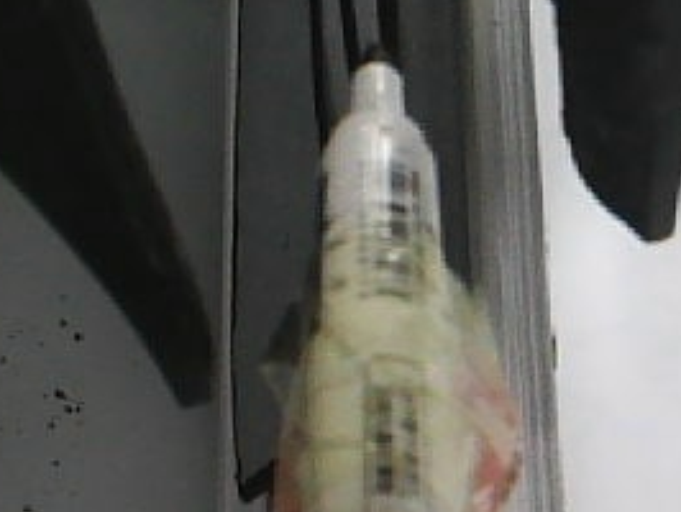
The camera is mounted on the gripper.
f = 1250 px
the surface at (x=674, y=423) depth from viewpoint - 29.2 centimeters
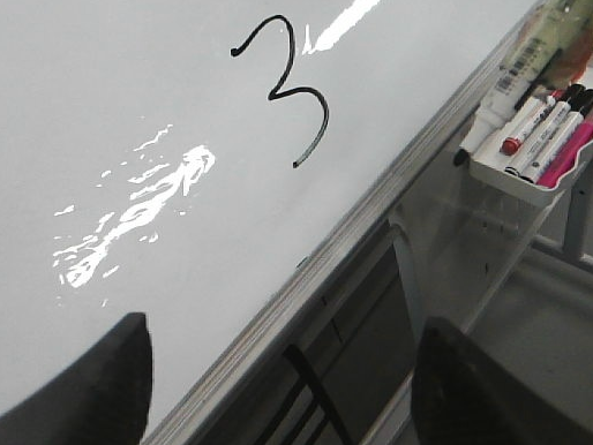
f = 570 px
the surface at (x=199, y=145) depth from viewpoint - 32.0 centimeters
